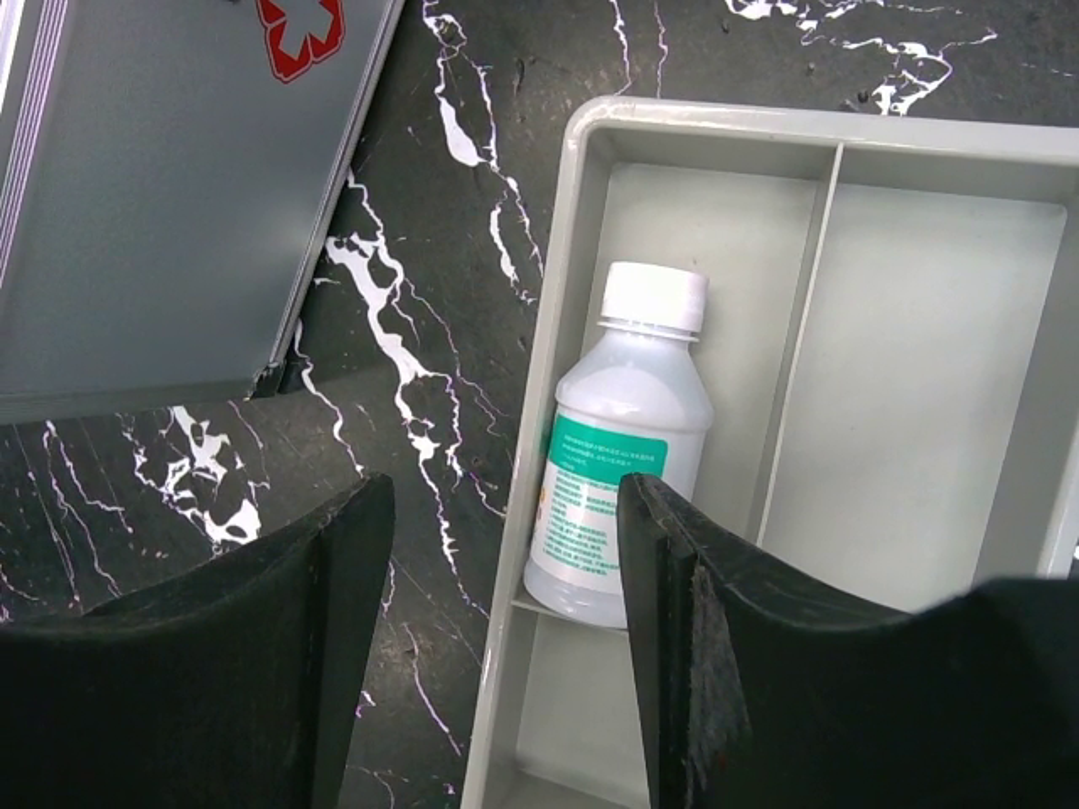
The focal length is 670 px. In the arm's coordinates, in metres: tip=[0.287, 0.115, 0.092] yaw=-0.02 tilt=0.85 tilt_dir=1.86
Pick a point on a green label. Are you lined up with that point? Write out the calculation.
Green label: pixel (594, 454)
Going straight down, the gripper lands at: (552, 460)
Offset right in the picture ≈ 0.013 m
Offset up in the picture ≈ 0.002 m
Picture right, in the arm's axes = (cos(yaw), sin(yaw)) = (cos(-0.02), sin(-0.02)) = (1.000, -0.020)
Picture up, in the arm's axes = (-sin(yaw), cos(yaw)) = (0.020, 1.000)
Move = offset right · picture right + offset up · picture up = 0.013 · (1.000, -0.020) + 0.002 · (0.020, 1.000) = (0.013, 0.002) m
Goal = tip + move = (0.287, 0.115) + (0.013, 0.002) = (0.300, 0.117) m
Length of the move = √(0.013² + 0.002²) = 0.013 m
Lined up (within 0.02 m)? 0.013 < 0.02, so yes
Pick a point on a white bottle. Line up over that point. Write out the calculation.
White bottle: pixel (634, 412)
Going straight down, the gripper lands at: (552, 460)
Offset right in the picture ≈ 0.024 m
Offset up in the picture ≈ 0.013 m
Picture right, in the arm's axes = (cos(yaw), sin(yaw)) = (cos(-0.02), sin(-0.02)) = (1.000, -0.020)
Picture up, in the arm's axes = (-sin(yaw), cos(yaw)) = (0.020, 1.000)
Move = offset right · picture right + offset up · picture up = 0.024 · (1.000, -0.020) + 0.013 · (0.020, 1.000) = (0.024, 0.013) m
Goal = tip + move = (0.287, 0.115) + (0.024, 0.013) = (0.311, 0.128) m
Length of the move = √(0.024² + 0.013²) = 0.027 m
Lined up to begin with (within 0.02 m)? 0.027 ≥ 0.02, so no
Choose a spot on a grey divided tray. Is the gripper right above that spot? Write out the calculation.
Grey divided tray: pixel (885, 354)
Going straight down, the gripper lands at: (552, 460)
Offset right in the picture ≈ 0.090 m
Offset up in the picture ≈ 0.029 m
Picture right, in the arm's axes = (cos(yaw), sin(yaw)) = (cos(-0.02), sin(-0.02)) = (1.000, -0.020)
Picture up, in the arm's axes = (-sin(yaw), cos(yaw)) = (0.020, 1.000)
Move = offset right · picture right + offset up · picture up = 0.090 · (1.000, -0.020) + 0.029 · (0.020, 1.000) = (0.091, 0.027) m
Goal = tip + move = (0.287, 0.115) + (0.091, 0.027) = (0.378, 0.142) m
Length of the move = √(0.091² + 0.027²) = 0.095 m
Lined up (within 0.02 m)? 0.095 ≥ 0.02, so no
